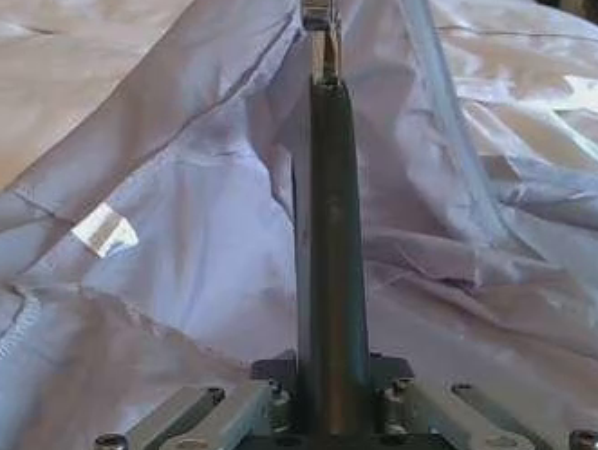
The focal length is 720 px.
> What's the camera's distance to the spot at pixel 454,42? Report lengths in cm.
99.9 centimeters
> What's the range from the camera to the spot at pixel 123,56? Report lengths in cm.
92.4 centimeters
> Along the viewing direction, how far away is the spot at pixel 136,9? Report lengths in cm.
102.1 centimeters
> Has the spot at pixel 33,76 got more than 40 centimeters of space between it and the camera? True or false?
True
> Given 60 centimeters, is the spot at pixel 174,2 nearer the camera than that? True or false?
False
